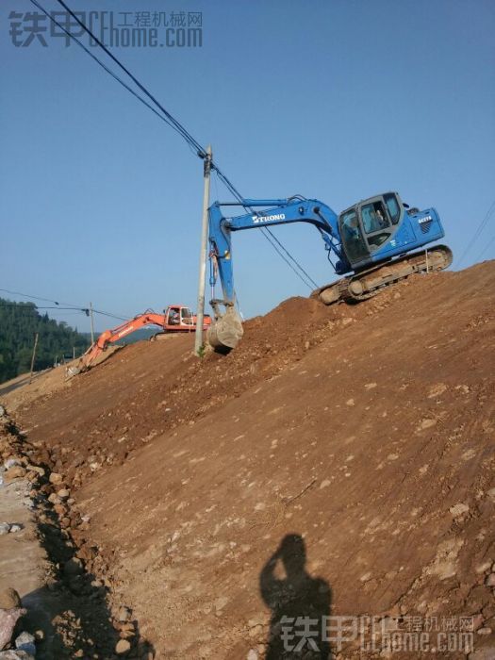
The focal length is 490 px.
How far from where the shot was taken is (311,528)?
4676 millimetres

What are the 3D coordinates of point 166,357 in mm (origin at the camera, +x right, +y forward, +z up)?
(-3026, 18109, -1038)

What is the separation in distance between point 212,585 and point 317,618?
1.23 metres

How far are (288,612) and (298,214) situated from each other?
1104 centimetres

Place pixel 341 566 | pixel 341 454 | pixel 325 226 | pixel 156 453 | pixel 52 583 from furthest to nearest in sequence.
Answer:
1. pixel 325 226
2. pixel 156 453
3. pixel 341 454
4. pixel 52 583
5. pixel 341 566

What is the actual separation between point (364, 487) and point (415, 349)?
3.57 m

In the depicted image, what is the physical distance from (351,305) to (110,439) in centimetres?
683

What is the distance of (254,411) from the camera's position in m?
8.34

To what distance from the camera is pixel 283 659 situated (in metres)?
3.54

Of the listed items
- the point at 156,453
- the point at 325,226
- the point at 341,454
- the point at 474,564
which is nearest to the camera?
the point at 474,564

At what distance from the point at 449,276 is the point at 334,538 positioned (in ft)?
29.6

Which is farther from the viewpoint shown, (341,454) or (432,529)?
(341,454)

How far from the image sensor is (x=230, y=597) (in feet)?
14.2

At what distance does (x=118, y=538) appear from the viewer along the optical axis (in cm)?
616

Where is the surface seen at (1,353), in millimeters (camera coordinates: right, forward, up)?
(-37561, 74062, -3526)

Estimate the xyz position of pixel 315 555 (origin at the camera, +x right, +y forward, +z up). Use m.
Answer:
(0.60, 4.32, -2.01)

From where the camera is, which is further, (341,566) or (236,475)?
(236,475)

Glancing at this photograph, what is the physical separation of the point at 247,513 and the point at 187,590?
105 centimetres

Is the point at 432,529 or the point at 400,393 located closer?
the point at 432,529

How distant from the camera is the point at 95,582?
522cm

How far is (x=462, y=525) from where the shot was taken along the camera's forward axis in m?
3.73

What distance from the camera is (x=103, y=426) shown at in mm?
11203

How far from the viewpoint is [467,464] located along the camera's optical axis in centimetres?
439
